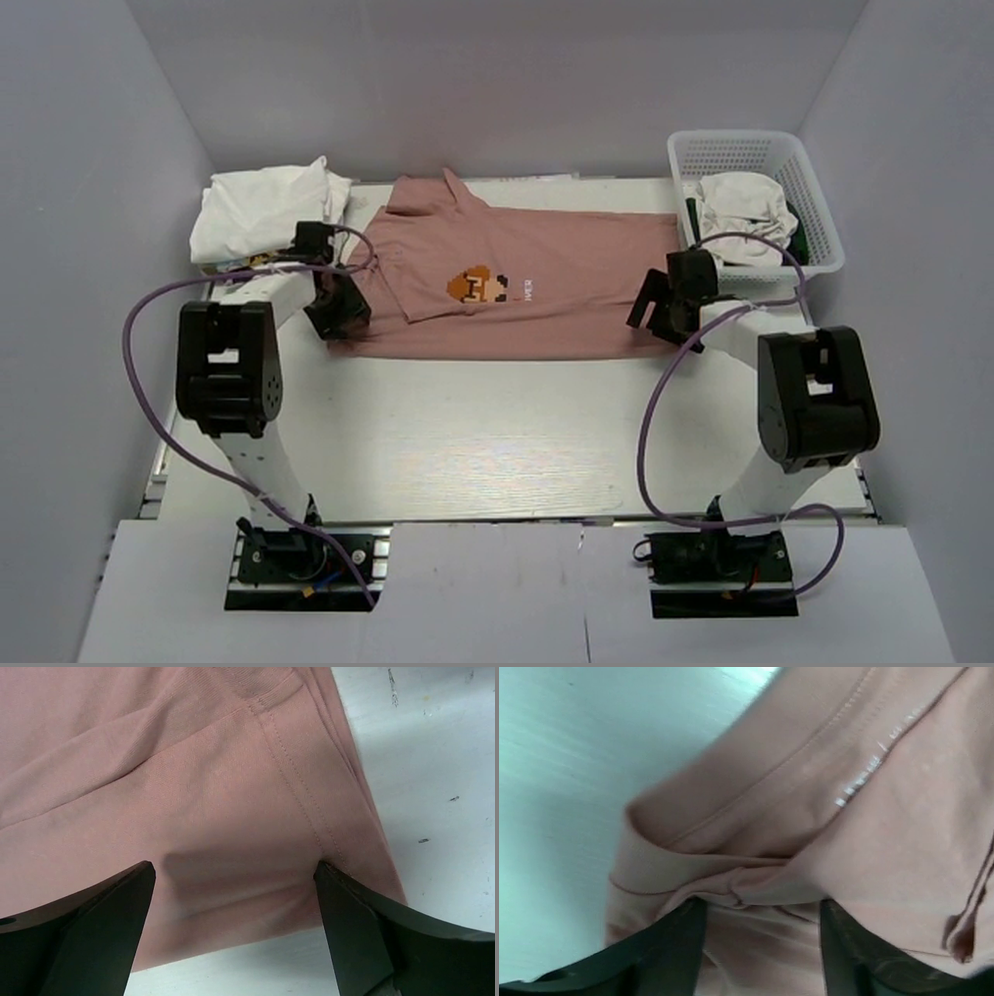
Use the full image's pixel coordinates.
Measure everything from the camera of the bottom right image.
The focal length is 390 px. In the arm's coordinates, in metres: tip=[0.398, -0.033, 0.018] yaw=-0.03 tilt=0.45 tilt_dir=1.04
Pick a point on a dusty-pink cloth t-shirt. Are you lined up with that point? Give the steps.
Dusty-pink cloth t-shirt: at (909, 790)
Spot straight below the gripper: (760, 905)
Offset right in the picture: about 0.059 m
Offset up in the picture: about 0.041 m
Picture right, in the arm's axes = (cos(yaw), sin(yaw)) = (cos(-0.03), sin(-0.03)) = (1.000, -0.030)
Picture up, in the arm's axes = (-sin(yaw), cos(yaw)) = (0.030, 1.000)
Move = offset right * picture right + offset up * picture up = 0.059 * (1.000, -0.030) + 0.041 * (0.030, 1.000) = (0.060, 0.039) m
Goal = tip + move = (0.398, -0.033) + (0.060, 0.039) = (0.458, 0.006) m
Distance to move = sqrt(0.060^2 + 0.039^2) = 0.072 m
Lined up (within 0.02 m)? 0.072 >= 0.02, so no
